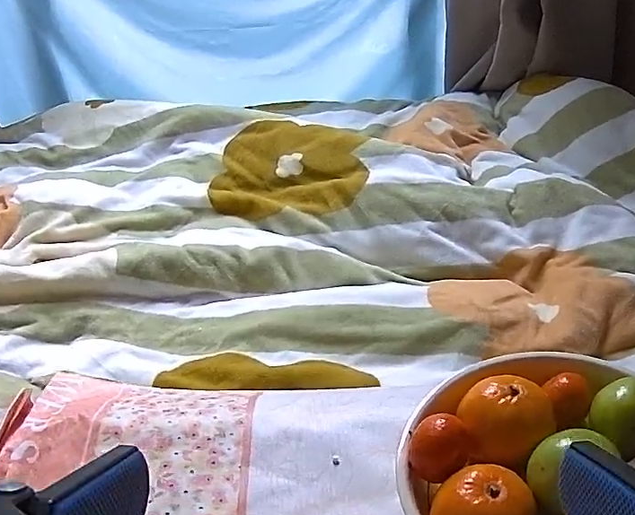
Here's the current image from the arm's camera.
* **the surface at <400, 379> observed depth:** 71.3cm
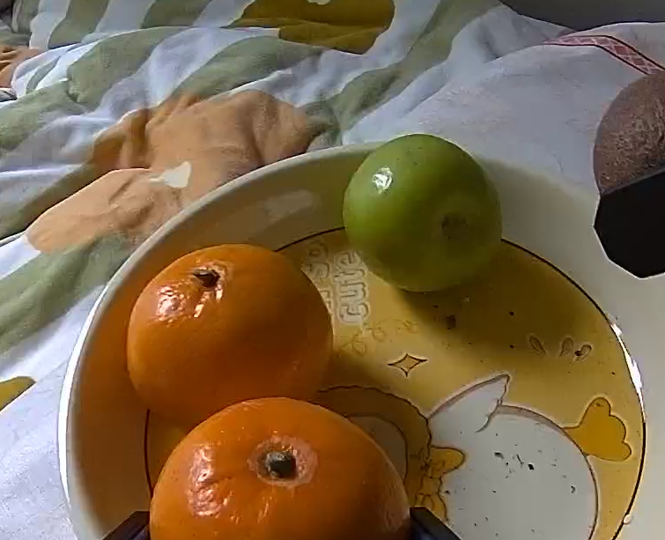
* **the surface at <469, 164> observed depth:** 21.8cm
